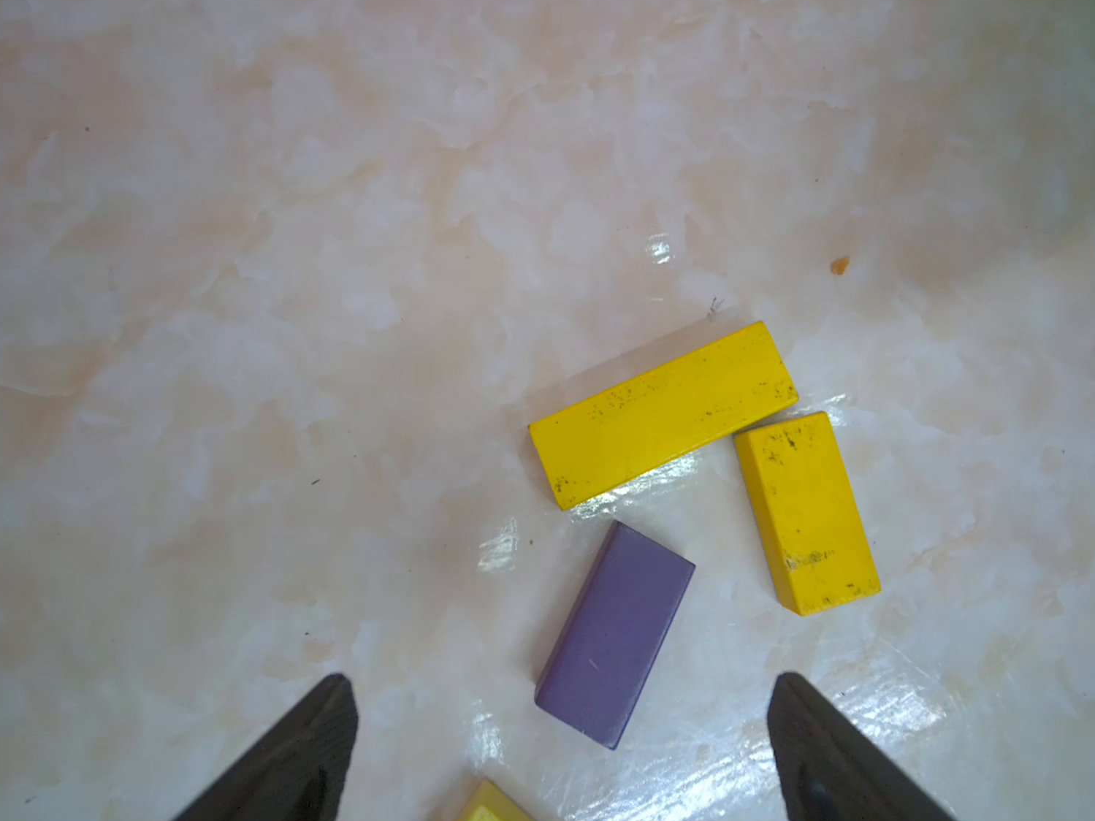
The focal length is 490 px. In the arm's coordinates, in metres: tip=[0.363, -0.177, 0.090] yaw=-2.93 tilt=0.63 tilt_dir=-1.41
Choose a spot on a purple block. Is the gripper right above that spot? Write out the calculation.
Purple block: at (613, 633)
Where the gripper would land: (560, 611)
Gap right in the image ~ 0.018 m
Gap up in the image ~ -0.004 m
Image right, in the arm's axes = (cos(yaw), sin(yaw)) = (cos(-2.93), sin(-2.93)) = (-0.978, -0.210)
Image up, in the arm's axes = (-sin(yaw), cos(yaw)) = (0.210, -0.978)
Move = gap right * image right + gap up * image up = 0.018 * (-0.978, -0.210) + (-0.004) * (0.210, -0.978) = (-0.018, 0.000) m
Target = tip + move = (0.363, -0.177) + (-0.018, 0.000) = (0.345, -0.177) m
Distance to move = sqrt((-0.018)**2 + 0.000**2) = 0.018 m
Lined up (within 0.02 m)? 0.018 < 0.02, so yes
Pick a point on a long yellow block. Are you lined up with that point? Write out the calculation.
Long yellow block: at (663, 413)
Where the gripper would land: (560, 611)
Gap right in the image ~ 0.035 m
Gap up in the image ~ 0.063 m
Image right, in the arm's axes = (cos(yaw), sin(yaw)) = (cos(-2.93), sin(-2.93)) = (-0.978, -0.210)
Image up, in the arm's axes = (-sin(yaw), cos(yaw)) = (0.210, -0.978)
Move = gap right * image right + gap up * image up = 0.035 * (-0.978, -0.210) + 0.063 * (0.210, -0.978) = (-0.021, -0.069) m
Target = tip + move = (0.363, -0.177) + (-0.021, -0.069) = (0.342, -0.246) m
Distance to move = sqrt((-0.021)**2 + (-0.069)**2) = 0.072 m
Lined up (within 0.02 m)? 0.072 >= 0.02, so no
